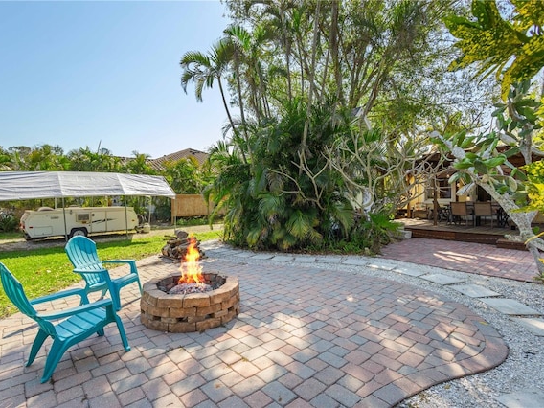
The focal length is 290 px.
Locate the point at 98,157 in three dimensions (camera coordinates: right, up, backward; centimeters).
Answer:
(-964, 258, -1593)

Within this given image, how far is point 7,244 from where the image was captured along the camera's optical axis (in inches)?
417

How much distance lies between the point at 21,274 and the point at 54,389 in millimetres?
5201

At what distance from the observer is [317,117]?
8.52 meters

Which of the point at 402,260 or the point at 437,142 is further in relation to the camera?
the point at 402,260

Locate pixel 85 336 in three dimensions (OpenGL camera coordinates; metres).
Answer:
(-1.79, -1.27, -2.76)

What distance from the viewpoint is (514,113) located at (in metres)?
5.20

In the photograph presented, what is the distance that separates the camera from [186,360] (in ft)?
9.69

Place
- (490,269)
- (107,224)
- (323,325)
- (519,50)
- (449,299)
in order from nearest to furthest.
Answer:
(519,50), (323,325), (449,299), (490,269), (107,224)

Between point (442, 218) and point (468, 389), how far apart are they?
13868mm

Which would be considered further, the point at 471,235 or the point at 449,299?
the point at 471,235

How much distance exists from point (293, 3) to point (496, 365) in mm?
9091

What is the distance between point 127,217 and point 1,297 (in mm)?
7971

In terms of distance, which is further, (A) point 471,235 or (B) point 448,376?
(A) point 471,235

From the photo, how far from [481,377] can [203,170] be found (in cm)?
1725

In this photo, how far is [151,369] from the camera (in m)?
2.80

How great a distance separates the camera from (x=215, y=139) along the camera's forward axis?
1006cm

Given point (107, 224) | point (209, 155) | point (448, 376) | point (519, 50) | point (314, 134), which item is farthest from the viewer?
point (107, 224)

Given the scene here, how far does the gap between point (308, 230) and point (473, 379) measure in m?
5.46

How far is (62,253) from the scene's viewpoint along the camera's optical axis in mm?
8945

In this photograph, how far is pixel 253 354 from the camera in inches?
120

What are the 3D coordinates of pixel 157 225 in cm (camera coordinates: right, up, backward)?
(-666, -124, -1680)

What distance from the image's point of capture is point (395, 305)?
4.50 m
